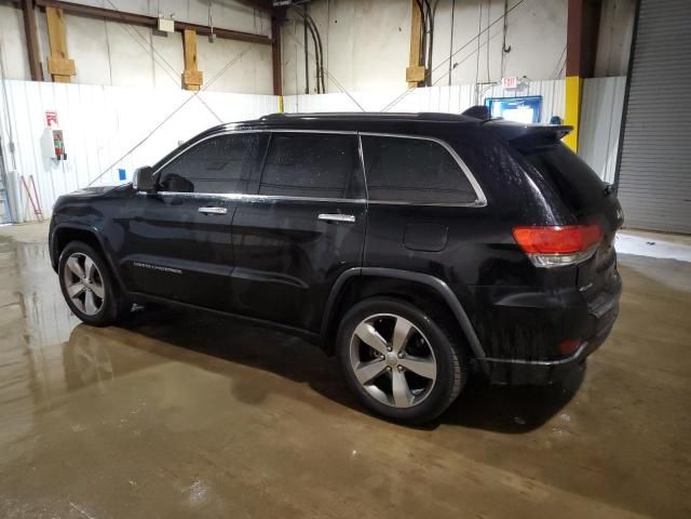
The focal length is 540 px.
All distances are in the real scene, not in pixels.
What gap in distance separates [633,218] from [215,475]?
817 cm

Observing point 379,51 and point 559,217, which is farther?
point 379,51

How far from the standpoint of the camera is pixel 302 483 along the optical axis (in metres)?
2.43

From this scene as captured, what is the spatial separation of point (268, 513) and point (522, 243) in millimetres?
1613

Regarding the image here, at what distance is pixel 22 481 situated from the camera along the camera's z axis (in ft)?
8.04

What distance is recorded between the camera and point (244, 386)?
337 centimetres

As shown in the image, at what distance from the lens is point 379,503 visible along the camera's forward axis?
2297 mm

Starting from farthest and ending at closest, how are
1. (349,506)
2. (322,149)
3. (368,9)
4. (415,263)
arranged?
(368,9) > (322,149) > (415,263) > (349,506)

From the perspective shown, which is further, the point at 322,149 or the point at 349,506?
the point at 322,149

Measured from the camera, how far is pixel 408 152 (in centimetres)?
285

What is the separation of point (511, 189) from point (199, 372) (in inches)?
90.7

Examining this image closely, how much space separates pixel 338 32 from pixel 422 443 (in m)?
12.0

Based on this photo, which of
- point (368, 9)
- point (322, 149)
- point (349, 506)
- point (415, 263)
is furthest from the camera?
point (368, 9)

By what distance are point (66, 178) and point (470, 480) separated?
9916 millimetres

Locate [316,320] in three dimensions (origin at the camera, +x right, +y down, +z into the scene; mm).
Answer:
(-166, 354, 3113)

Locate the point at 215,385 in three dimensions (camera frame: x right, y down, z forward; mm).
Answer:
(-820, 793, 3381)

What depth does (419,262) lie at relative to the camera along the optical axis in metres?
2.67

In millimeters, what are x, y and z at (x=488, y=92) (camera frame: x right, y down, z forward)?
(2704, -3153, 10141)

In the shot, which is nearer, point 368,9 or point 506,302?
point 506,302

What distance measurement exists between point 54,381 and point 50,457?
94cm

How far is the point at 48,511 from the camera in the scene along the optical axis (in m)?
2.26

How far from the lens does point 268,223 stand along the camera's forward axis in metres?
3.20

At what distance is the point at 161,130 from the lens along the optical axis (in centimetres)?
1145
